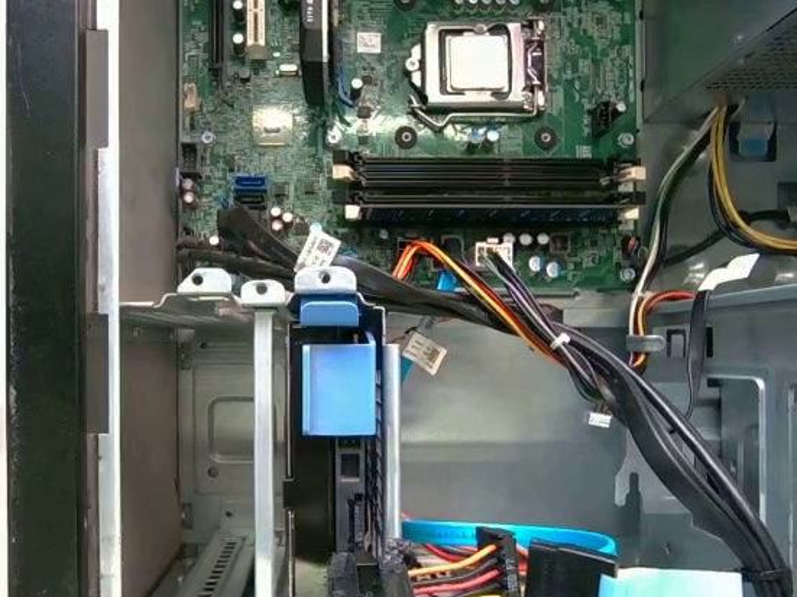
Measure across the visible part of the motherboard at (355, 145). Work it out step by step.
Physical size ≈ 24.3 cm
Edge pixels: (180, 145), (635, 145)
Size in pixels = 635 − 180 = 455 px
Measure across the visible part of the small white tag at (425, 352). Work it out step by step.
Physical size ≈ 1.9 cm
Edge pixels: (407, 341), (441, 363)
Size in pixels = √((441 − 407)² + (363 − 341)²) = 40 px
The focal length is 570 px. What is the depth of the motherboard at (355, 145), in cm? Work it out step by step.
Distance = focal length × physical size ÷ size in pixels = 570 × 24.3 ÷ 455 = 30.4 cm
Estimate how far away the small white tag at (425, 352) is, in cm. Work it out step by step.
Distance = focal length × physical size ÷ size in pixels = 570 × 1.9 ÷ 40 = 27.1 cm
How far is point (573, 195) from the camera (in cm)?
30.0
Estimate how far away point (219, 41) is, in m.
0.30
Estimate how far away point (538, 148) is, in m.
0.31
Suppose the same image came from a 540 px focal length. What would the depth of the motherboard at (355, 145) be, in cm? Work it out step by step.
Distance = focal length × physical size ÷ size in pixels = 540 × 24.3 ÷ 455 = 28.8 cm
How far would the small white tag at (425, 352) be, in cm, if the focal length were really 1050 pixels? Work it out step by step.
Distance = focal length × physical size ÷ size in pixels = 1050 × 1.9 ÷ 40 = 49.9 cm
